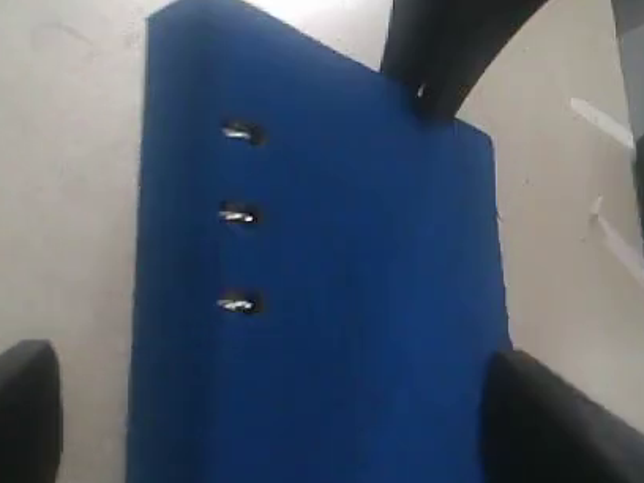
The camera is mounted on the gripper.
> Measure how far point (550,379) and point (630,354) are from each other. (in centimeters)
Looks like 30.3 cm.
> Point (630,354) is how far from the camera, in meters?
Estimated at 0.386 m.
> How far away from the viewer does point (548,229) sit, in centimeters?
Roughly 40.9 cm.
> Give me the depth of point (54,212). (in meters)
0.260 m or so.
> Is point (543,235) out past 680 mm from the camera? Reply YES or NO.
NO.
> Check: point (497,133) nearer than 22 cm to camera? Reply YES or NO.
NO.
